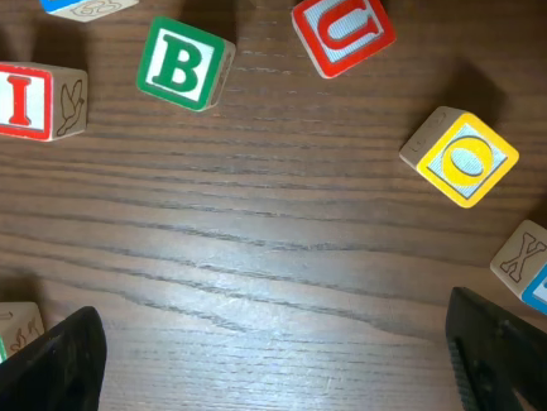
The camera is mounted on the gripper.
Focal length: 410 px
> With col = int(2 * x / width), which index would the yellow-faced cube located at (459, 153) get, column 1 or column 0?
column 1
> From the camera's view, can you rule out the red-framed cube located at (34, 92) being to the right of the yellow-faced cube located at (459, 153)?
yes
